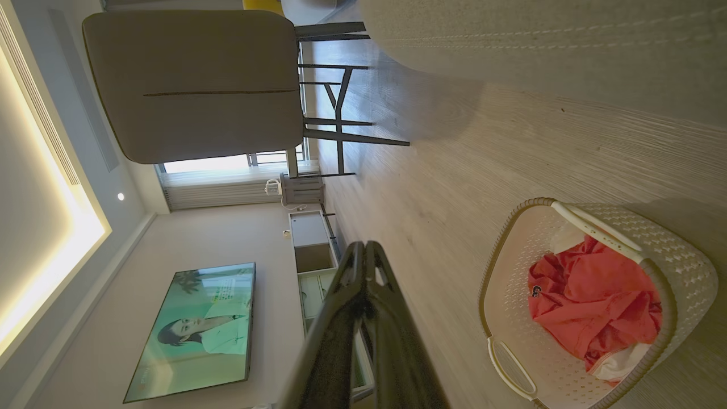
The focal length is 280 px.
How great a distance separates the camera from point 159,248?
3.195m

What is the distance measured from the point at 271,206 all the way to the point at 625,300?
395.1 centimetres

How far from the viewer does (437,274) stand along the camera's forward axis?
1.016 m

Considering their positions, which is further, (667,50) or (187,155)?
(187,155)

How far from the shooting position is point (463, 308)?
86.5 cm

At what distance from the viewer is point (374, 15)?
37.7cm

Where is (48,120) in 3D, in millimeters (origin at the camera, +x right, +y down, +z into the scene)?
(-2640, -683, 2224)

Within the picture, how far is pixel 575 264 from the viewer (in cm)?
42.0

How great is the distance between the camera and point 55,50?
7.751 feet

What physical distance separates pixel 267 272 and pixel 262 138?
87.96 inches

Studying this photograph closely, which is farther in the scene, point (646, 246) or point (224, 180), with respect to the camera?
point (224, 180)

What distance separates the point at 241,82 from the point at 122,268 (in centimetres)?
321.2

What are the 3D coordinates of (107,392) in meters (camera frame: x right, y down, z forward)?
(-1.810, 1.354, 1.875)

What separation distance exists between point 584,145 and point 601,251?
182 mm

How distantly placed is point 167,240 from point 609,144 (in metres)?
4.040

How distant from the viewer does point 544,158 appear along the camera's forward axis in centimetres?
53.1

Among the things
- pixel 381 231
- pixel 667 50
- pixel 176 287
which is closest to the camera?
pixel 667 50

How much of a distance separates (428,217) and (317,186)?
2.710m

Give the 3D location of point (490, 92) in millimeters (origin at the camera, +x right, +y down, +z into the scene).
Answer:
(299, -255, 649)

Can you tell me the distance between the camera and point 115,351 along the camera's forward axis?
213.6 cm

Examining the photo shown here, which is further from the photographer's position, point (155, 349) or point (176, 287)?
point (176, 287)

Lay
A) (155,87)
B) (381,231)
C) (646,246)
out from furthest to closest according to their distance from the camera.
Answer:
(381,231), (155,87), (646,246)

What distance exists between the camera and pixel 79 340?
2.202m
